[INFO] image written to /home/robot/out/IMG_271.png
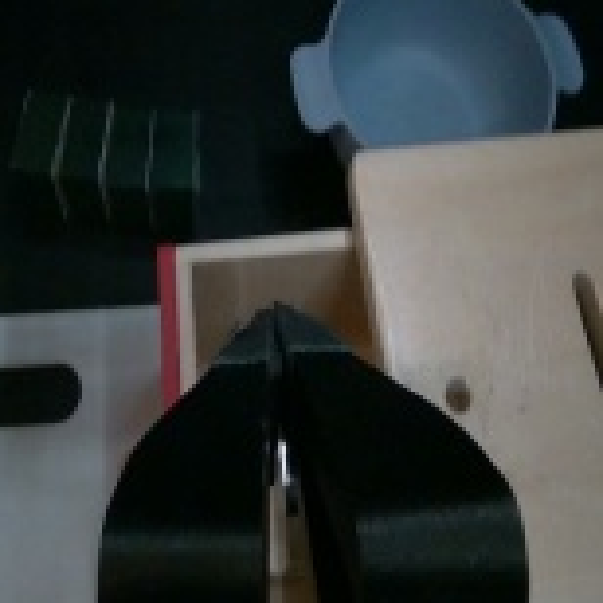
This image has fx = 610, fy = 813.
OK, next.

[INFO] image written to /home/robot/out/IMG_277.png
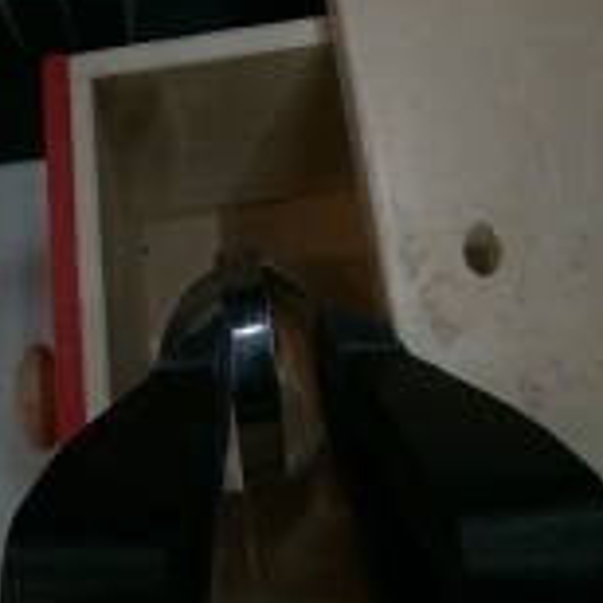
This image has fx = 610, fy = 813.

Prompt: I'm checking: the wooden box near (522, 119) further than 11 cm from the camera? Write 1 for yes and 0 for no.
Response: 1

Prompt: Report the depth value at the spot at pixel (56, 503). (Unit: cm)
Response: 7.4 cm

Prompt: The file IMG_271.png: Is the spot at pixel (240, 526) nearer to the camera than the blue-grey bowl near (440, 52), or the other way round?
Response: the spot at pixel (240, 526)

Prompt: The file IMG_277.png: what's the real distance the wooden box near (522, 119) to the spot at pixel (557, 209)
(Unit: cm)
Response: 1.7 cm

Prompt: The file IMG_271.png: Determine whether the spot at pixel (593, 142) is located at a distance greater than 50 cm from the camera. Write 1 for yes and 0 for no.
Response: 0

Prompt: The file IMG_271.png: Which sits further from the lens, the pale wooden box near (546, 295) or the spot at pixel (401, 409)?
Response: the pale wooden box near (546, 295)

